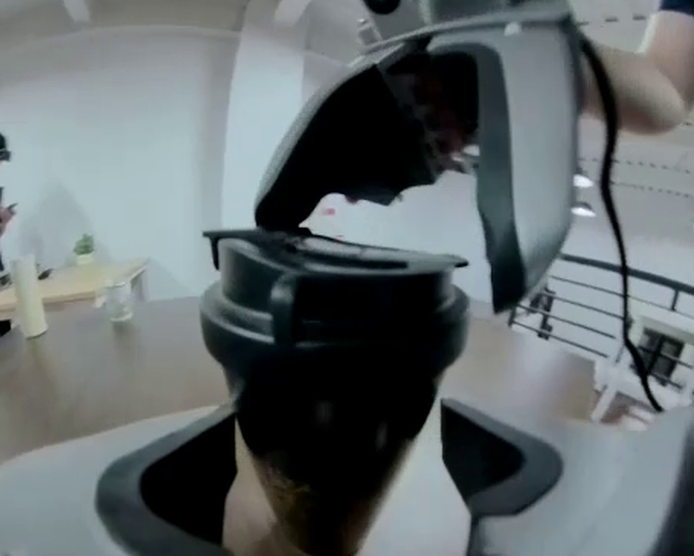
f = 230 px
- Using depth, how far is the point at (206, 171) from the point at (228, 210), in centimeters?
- About 37.5 cm, straight-line.
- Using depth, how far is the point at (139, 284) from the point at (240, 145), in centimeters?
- About 120.5 cm, straight-line.
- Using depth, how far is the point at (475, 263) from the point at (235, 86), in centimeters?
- About 388.5 cm, straight-line.
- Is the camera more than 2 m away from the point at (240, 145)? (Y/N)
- N
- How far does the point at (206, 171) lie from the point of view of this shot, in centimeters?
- That's 140.5 cm.
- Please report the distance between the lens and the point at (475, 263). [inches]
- It's about 142.1 in away.
